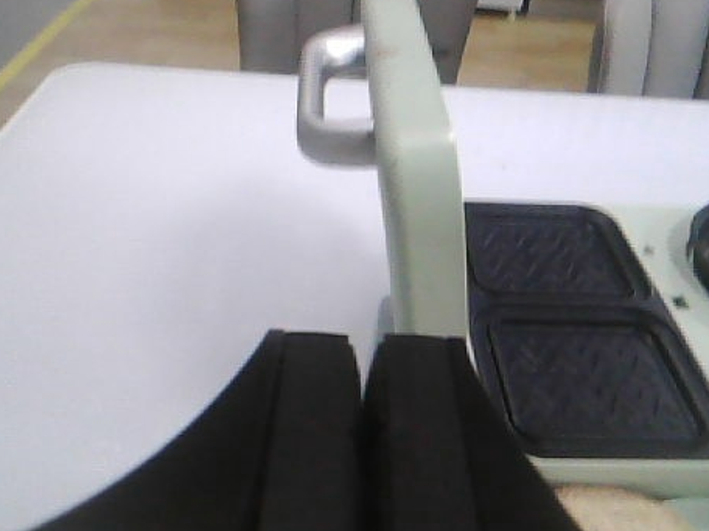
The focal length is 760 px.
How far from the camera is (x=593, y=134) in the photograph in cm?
84.3

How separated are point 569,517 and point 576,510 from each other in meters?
0.36

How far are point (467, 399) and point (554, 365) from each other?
39.3 centimetres

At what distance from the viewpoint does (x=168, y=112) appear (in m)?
0.82

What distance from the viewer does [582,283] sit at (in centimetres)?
53.3

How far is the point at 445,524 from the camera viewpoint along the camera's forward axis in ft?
0.25

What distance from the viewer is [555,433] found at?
42.7 centimetres

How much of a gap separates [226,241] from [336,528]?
0.58m

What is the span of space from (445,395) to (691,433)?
1.270 feet

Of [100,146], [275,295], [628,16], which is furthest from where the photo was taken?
[628,16]

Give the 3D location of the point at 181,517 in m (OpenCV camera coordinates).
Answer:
(-0.016, 0.023, 0.071)

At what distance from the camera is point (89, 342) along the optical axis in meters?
0.54

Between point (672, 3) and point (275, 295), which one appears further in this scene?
point (672, 3)

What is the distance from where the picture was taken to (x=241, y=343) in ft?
1.80

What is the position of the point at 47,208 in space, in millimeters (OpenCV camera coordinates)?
(-265, -49, 665)

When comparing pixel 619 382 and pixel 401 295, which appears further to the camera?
pixel 619 382

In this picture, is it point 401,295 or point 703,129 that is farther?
point 703,129

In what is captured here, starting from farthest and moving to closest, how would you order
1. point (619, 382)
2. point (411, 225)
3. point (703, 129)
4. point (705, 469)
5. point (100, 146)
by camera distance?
point (703, 129)
point (100, 146)
point (619, 382)
point (705, 469)
point (411, 225)

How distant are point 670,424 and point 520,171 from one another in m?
0.38

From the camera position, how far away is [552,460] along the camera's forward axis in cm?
41.2

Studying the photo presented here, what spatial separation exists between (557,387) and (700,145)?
19.82 inches

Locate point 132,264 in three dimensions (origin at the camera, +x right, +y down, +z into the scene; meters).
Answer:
(-0.176, -0.001, 0.613)

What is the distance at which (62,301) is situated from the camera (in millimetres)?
574
